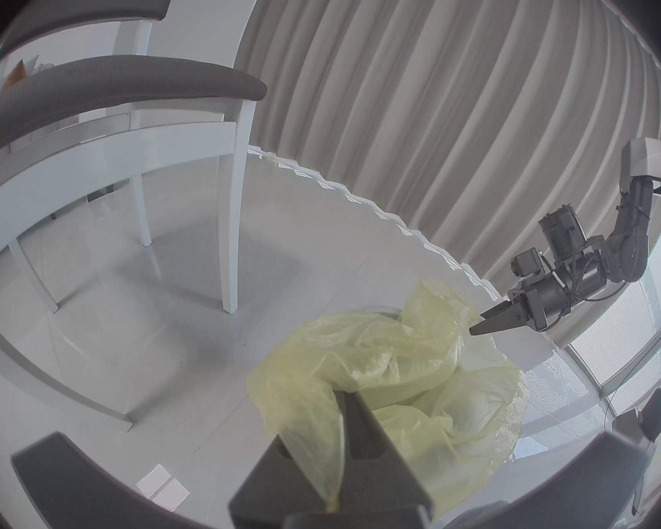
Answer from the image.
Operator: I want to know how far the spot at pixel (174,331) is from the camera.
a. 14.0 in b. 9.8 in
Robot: a. 14.0 in
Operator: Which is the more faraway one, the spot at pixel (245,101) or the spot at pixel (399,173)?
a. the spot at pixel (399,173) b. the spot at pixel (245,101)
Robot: a. the spot at pixel (399,173)
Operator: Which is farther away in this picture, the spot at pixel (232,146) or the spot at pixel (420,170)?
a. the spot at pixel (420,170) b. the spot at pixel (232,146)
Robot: a. the spot at pixel (420,170)
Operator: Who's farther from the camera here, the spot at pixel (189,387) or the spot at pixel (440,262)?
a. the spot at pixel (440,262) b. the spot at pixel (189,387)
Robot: a. the spot at pixel (440,262)
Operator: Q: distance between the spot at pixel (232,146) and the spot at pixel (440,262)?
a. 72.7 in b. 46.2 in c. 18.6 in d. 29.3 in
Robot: b. 46.2 in
